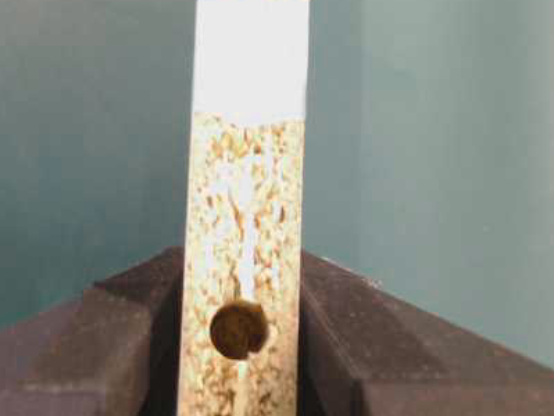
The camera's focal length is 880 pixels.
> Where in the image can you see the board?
247,192
